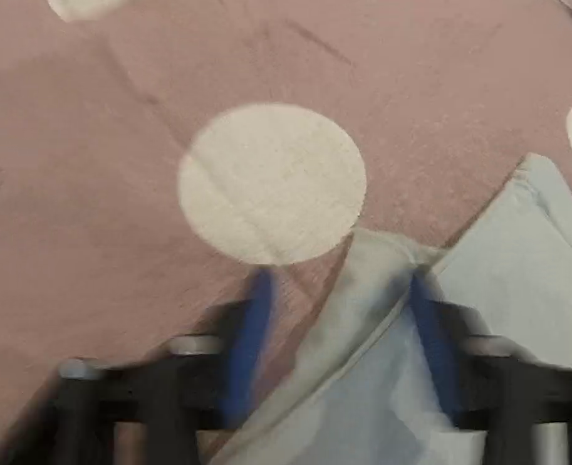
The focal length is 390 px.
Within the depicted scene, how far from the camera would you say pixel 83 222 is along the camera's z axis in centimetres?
14.0

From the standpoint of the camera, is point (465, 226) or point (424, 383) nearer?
point (424, 383)

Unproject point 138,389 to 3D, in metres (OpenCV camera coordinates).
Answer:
(-0.032, 0.034, 0.074)

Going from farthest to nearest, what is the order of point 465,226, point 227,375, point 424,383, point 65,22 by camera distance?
point 65,22
point 465,226
point 424,383
point 227,375

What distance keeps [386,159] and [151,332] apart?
116 millimetres

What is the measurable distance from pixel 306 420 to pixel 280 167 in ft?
0.32

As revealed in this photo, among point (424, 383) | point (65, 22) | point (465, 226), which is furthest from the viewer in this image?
point (65, 22)

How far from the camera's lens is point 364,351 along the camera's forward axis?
0.422ft

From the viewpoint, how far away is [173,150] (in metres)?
0.15

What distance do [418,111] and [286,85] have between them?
6.3 cm

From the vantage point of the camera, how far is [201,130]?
15.5cm

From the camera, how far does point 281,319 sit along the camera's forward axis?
135 millimetres

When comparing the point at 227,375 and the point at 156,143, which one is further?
the point at 156,143

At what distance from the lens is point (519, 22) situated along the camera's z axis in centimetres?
19.7

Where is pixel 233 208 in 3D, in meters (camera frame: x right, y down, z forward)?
(-0.020, -0.009, 0.146)

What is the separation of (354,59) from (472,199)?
8.8 centimetres

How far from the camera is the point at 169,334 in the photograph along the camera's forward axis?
0.428 ft

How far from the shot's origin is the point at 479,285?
13.8cm

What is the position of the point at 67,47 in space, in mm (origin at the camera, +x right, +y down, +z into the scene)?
(-126, -96, 173)

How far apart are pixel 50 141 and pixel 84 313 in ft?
0.26

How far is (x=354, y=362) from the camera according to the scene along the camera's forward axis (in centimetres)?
12.7

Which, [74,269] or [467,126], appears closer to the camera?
[74,269]

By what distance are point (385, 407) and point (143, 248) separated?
104 millimetres
